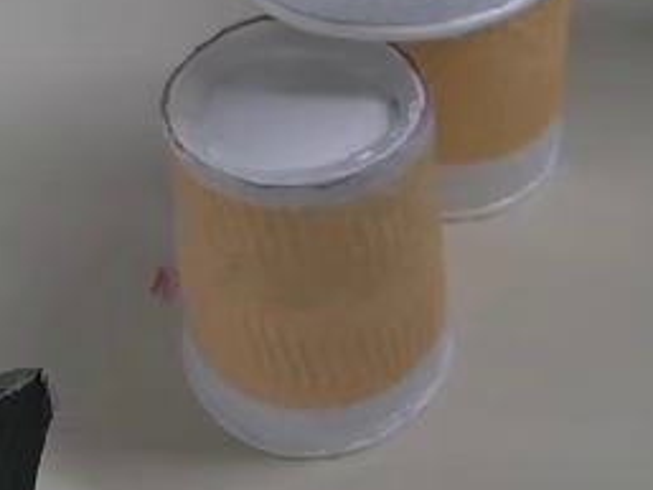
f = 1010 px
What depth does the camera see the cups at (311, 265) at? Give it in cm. 19.9 centimetres
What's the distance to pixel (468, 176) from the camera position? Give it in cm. 27.4 centimetres
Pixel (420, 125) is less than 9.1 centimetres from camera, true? no
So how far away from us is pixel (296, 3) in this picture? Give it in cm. 20.9 centimetres
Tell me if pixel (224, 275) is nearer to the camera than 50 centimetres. yes
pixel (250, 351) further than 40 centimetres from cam no
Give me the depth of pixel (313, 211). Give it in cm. 19.1 centimetres
